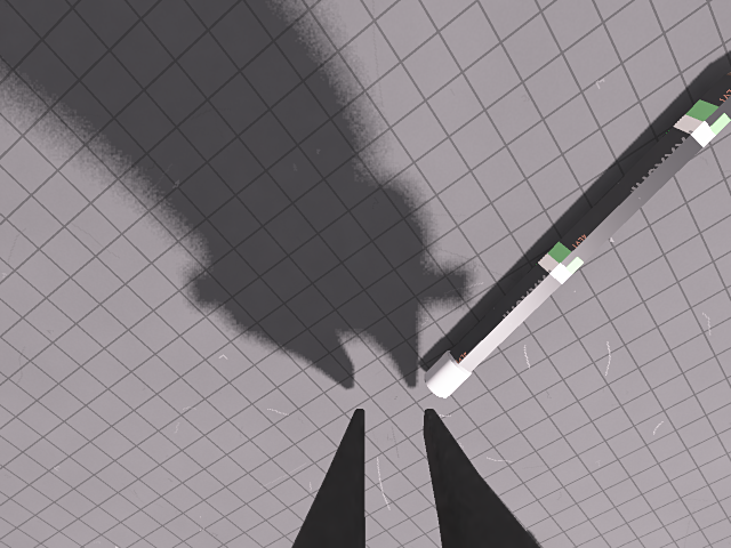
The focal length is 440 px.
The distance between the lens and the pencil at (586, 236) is 12.9 centimeters.
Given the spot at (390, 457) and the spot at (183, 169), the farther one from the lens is the spot at (390, 457).
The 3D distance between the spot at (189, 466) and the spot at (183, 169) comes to 11.7 centimeters.
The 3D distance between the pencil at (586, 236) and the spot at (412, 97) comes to 6.5 centimeters.
